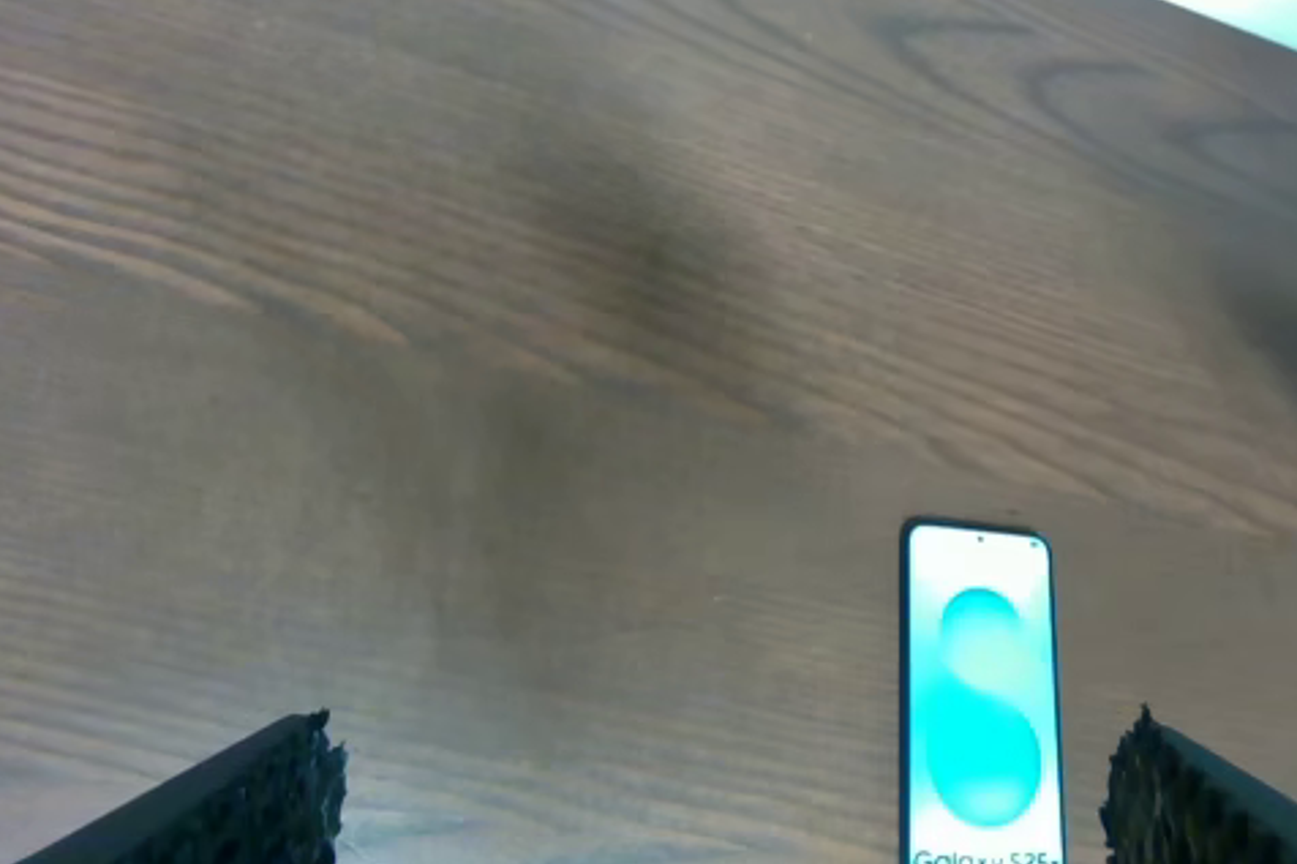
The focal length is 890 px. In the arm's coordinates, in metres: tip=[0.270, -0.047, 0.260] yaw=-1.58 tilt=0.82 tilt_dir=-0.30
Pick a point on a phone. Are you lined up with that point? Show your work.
Phone: pixel (982, 729)
Where the gripper would land if lowered vertically: (523, 752)
Error right in the image ≈ 0.196 m
Error up in the image ≈ 0.011 m
Image right, in the arm's axes = (cos(yaw), sin(yaw)) = (cos(-1.58), sin(-1.58)) = (-0.009, -1.000)
Image up, in the arm's axes = (-sin(yaw), cos(yaw)) = (1.000, -0.009)
Move = error right · image right + error up · image up = 0.196 · (-0.009, -1.000) + 0.011 · (1.000, -0.009) = (0.009, -0.196) m
Goal = tip + move = (0.270, -0.047) + (0.009, -0.196) = (0.279, -0.243) m
Distance to move = √(0.009² + (-0.196)²) = 0.196 m
Lined up (within 0.02 m)? 0.196 ≥ 0.02, so no
